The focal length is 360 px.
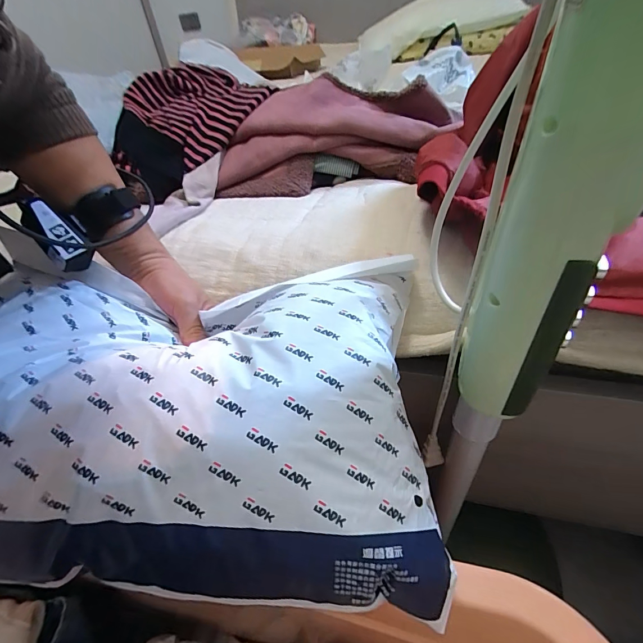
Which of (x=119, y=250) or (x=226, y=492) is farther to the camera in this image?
(x=119, y=250)

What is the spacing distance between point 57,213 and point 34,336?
0.422 ft

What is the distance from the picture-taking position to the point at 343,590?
21.5cm

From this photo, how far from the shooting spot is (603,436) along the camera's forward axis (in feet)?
1.315

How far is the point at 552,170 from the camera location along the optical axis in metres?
0.186

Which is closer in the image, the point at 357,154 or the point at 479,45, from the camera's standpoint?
the point at 357,154

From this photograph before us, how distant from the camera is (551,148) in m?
0.178

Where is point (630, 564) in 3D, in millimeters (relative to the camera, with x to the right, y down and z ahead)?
(515, 405, 598)

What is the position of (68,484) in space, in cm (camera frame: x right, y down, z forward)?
(-15.1, 9.8, 21.5)

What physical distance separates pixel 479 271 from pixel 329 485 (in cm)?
17.2

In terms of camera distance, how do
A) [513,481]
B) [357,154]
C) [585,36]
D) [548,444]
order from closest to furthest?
[585,36]
[548,444]
[513,481]
[357,154]

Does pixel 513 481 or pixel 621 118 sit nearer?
pixel 621 118

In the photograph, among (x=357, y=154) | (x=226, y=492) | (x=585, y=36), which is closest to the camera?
(x=585, y=36)

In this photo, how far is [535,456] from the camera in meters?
0.460

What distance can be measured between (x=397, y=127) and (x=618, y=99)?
473 millimetres

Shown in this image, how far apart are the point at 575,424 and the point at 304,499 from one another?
1.137ft

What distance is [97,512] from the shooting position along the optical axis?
0.214 metres

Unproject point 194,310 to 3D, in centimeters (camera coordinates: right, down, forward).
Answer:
(-13.0, -1.1, 36.7)

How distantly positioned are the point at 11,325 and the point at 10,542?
0.171m

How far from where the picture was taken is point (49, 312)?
1.045 feet

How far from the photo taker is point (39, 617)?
39.2 centimetres

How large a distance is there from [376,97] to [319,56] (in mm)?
1544

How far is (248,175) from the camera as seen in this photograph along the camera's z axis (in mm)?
610
